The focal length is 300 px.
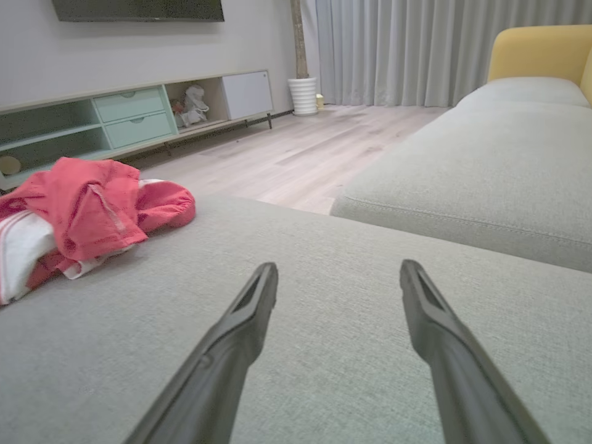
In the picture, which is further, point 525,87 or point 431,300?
point 525,87

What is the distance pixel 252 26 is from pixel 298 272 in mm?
3371

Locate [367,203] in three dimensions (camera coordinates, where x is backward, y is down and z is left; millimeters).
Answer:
(-550, -34, -132)

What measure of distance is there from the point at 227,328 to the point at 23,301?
0.380 m

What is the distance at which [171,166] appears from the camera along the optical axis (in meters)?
2.209

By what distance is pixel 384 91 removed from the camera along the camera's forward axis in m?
3.644

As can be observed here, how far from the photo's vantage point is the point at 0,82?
5.864 feet

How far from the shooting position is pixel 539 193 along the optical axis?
0.436 meters

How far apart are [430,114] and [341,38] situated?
154.4 centimetres

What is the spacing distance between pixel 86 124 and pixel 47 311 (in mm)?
2017

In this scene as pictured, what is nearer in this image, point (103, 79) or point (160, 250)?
point (160, 250)

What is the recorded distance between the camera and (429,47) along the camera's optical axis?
124.91 inches

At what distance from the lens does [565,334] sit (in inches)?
7.44

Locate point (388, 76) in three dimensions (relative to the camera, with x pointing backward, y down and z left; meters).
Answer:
(-3.548, -1.699, -1.076)

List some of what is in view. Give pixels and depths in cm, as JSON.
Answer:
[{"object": "garment", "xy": [88, 203], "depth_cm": 35.6}]

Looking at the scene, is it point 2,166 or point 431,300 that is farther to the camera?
point 2,166

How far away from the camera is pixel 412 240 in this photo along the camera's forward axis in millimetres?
351

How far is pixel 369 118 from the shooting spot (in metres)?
3.056
